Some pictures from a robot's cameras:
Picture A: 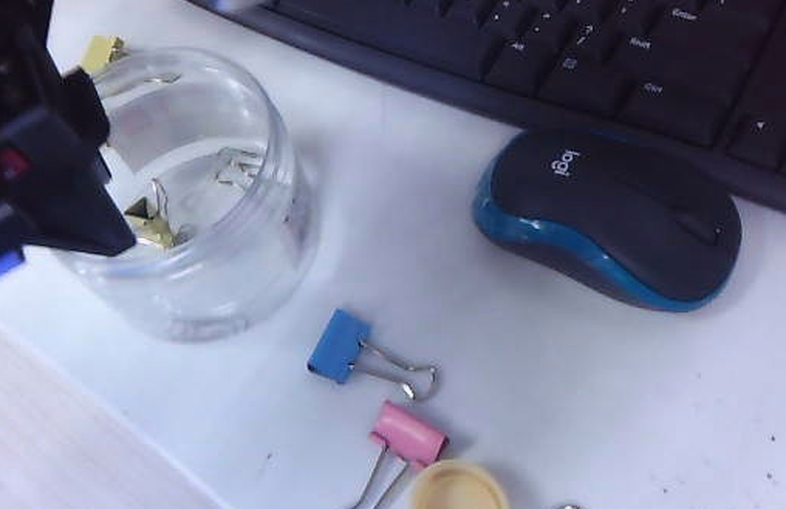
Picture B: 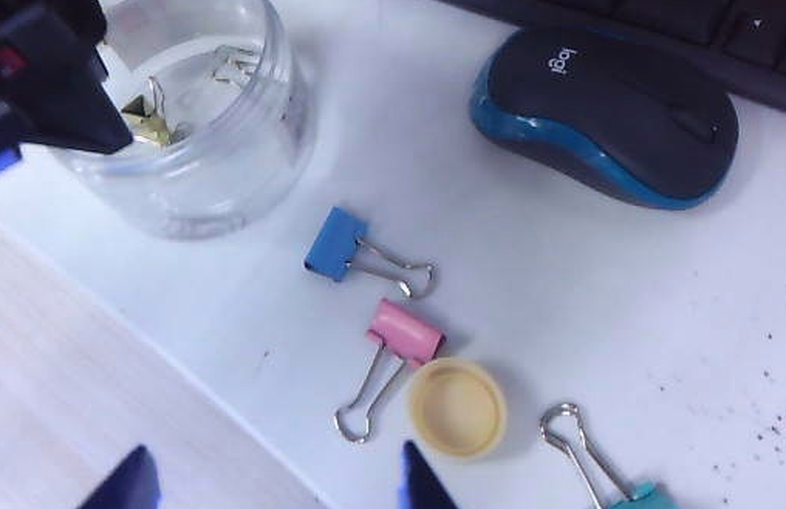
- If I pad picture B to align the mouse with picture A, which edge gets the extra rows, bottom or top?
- top
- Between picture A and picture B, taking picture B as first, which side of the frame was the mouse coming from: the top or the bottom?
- the top
